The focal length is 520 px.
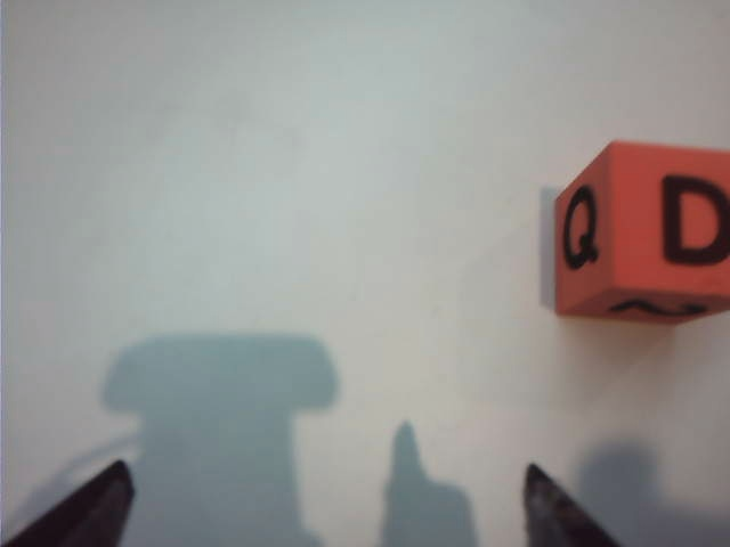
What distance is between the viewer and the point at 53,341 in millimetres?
204

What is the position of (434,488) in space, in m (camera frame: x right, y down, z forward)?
(0.022, 0.081, 0.196)

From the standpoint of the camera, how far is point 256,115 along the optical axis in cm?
23.0

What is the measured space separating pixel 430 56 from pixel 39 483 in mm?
238

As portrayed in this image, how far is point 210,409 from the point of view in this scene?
7.88 inches

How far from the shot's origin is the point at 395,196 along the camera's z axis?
22.4 cm

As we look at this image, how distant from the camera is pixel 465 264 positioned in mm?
218

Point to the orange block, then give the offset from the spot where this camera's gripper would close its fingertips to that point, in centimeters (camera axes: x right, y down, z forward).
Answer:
[639, 244], offset (9.5, -4.8, 7.4)

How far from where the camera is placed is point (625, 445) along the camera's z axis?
203mm

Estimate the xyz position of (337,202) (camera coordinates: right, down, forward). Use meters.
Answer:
(-0.016, -0.031, 0.222)

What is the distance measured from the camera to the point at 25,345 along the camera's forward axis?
203mm

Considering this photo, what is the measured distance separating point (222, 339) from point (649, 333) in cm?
17.4

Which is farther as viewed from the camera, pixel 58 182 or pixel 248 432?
pixel 58 182

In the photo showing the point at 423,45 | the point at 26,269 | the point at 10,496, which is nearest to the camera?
the point at 10,496

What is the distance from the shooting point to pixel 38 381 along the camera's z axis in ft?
0.66

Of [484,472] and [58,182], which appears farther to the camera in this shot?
[58,182]

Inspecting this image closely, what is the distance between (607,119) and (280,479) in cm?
20.9

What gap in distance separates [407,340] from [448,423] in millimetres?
36
